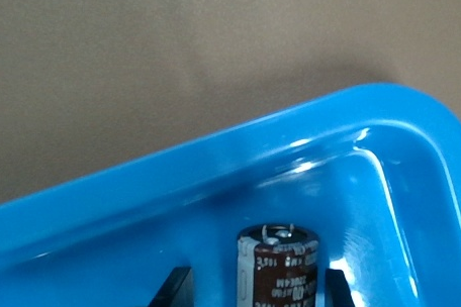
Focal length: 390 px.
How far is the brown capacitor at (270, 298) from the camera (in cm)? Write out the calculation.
True span ≈ 2.7 cm
Edge pixels: (236, 298), (314, 300)
Span in pixels = √((314 − 236)² + (300 − 298)²) = 78 px
Depth = focal length × true span ÷ span in pixels = 390 × 2.7 ÷ 78 = 13.5 cm
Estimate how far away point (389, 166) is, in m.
0.15
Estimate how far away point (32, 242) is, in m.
0.12
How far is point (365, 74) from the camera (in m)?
0.16
